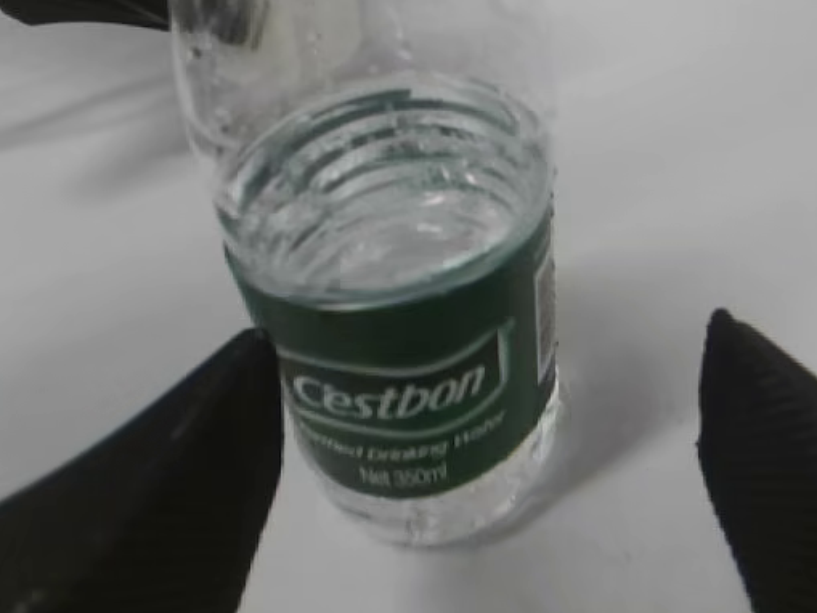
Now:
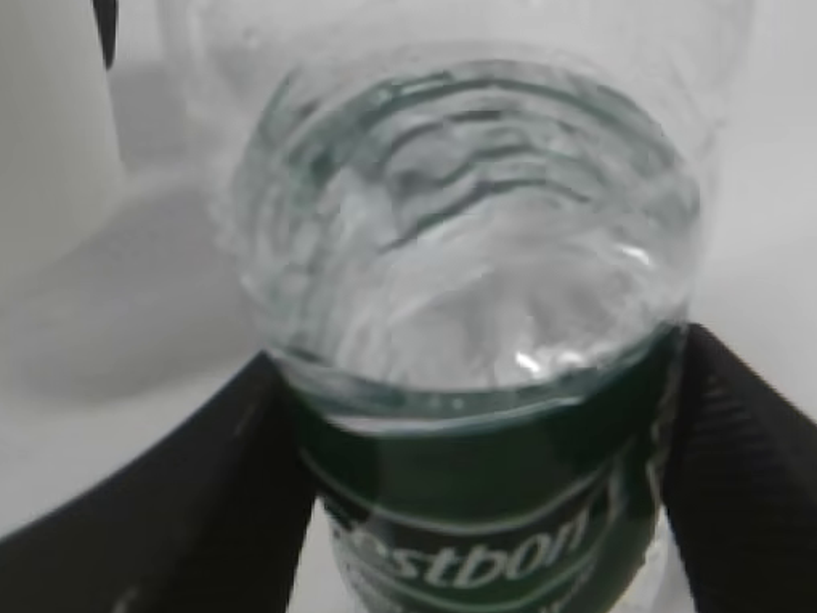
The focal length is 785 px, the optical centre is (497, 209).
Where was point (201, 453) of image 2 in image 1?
on the gripper
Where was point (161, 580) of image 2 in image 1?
on the gripper
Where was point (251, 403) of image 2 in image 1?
on the gripper
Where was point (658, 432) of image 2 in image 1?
on the gripper
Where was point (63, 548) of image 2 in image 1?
on the gripper
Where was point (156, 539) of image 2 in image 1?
on the gripper
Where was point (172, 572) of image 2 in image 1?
on the gripper
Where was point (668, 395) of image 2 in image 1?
on the gripper
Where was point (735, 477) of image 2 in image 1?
on the gripper
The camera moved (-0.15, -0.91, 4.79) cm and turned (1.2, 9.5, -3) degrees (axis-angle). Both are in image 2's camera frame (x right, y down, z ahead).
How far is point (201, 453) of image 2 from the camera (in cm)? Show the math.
In image 1: it moves with the camera, so can't triangulate
Depth by eye: about 8.3 cm
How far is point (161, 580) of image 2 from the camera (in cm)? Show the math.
In image 1: it moves with the camera, so can't triangulate
Depth by eye: about 6.2 cm
